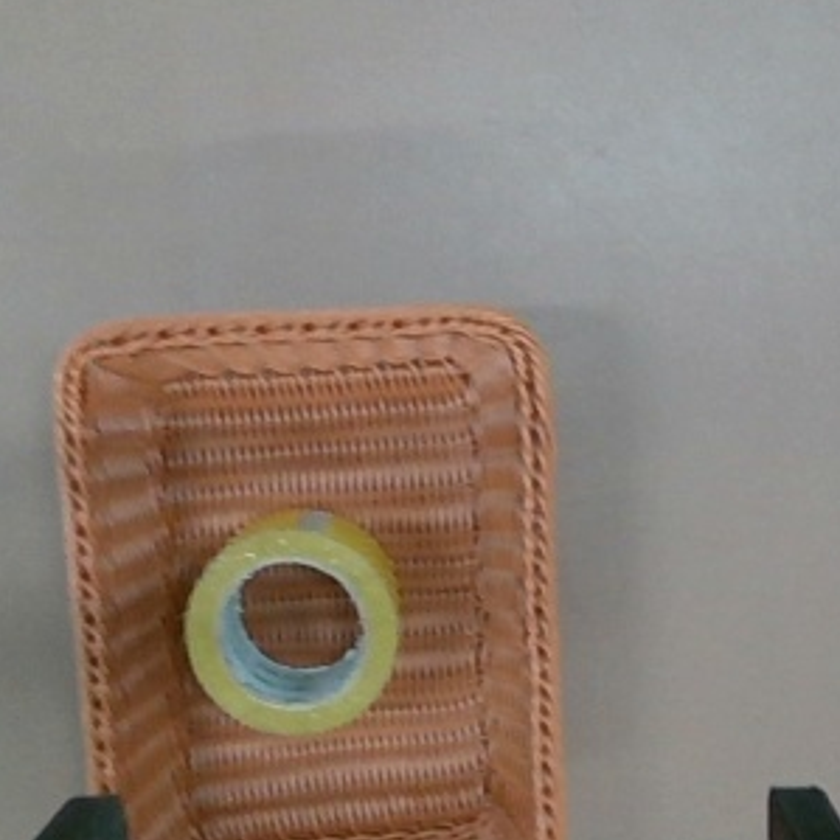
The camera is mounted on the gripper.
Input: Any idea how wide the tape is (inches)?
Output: about 4.3 inches
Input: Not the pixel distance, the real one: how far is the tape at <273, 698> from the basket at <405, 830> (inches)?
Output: about 5.0 inches
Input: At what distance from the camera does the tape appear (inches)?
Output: about 22.7 inches
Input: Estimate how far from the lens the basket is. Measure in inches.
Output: about 25.1 inches
